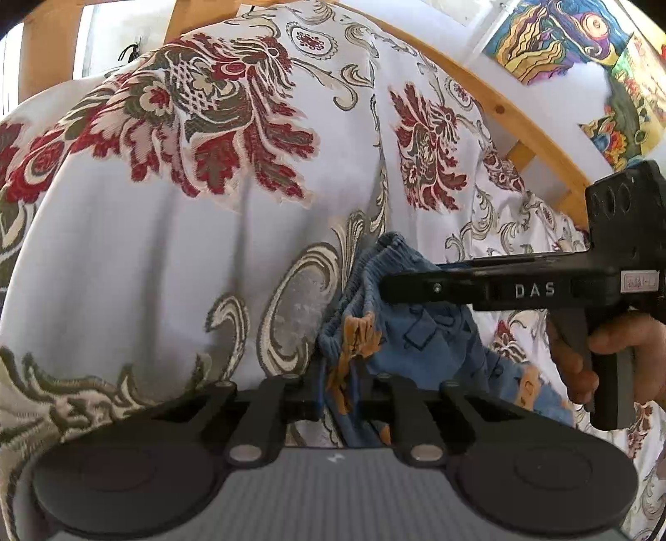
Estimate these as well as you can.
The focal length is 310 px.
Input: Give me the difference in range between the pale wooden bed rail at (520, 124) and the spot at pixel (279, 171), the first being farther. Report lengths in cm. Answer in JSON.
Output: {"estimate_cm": 35.5}
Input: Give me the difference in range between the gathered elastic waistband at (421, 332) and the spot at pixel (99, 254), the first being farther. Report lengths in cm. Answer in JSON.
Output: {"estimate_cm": 10.5}
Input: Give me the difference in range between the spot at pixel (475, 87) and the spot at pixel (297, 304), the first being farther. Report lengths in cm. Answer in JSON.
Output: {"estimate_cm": 32.7}
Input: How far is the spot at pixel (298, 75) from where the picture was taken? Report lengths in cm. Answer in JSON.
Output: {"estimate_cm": 19.5}
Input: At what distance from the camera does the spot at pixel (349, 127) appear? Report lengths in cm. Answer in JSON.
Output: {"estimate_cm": 20.9}
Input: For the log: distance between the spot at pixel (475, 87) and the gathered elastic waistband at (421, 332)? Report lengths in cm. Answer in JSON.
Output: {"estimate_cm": 55.6}
